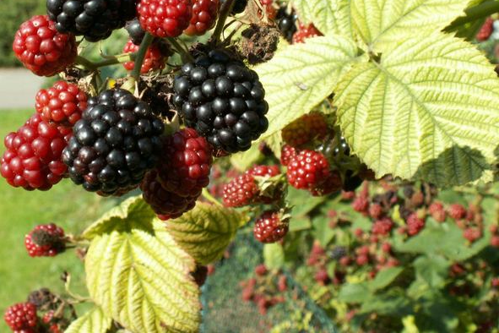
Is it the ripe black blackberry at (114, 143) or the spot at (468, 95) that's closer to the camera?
the ripe black blackberry at (114, 143)
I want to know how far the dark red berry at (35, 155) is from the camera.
236 millimeters
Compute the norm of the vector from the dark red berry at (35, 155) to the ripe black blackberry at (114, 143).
25 millimeters
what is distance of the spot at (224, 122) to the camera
226 millimeters
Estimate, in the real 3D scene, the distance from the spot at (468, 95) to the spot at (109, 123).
100 millimeters
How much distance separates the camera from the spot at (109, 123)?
223 millimeters
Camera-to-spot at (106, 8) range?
230 millimeters
